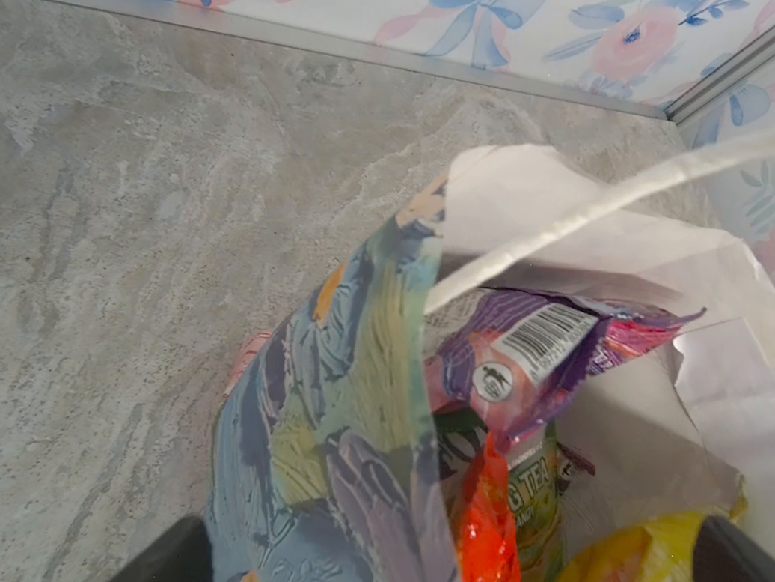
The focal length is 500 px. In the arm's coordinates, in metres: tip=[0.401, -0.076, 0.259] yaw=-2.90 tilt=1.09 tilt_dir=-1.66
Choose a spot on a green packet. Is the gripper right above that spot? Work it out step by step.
Green packet: pixel (541, 471)
Going straight down, the gripper lands at: (397, 549)
Error right in the image ~ 0.117 m
Error up in the image ~ 0.034 m
Image right, in the arm's axes = (cos(yaw), sin(yaw)) = (cos(-2.90), sin(-2.90)) = (-0.971, -0.239)
Image up, in the arm's axes = (-sin(yaw), cos(yaw)) = (0.239, -0.971)
Move = error right * image right + error up * image up = 0.117 * (-0.971, -0.239) + 0.034 * (0.239, -0.971) = (-0.105, -0.061) m
Goal = tip + move = (0.401, -0.076) + (-0.105, -0.061) = (0.296, -0.137) m
Distance to move = sqrt((-0.105)**2 + (-0.061)**2) = 0.121 m
Lined up (within 0.02 m)? 0.121 >= 0.02, so no
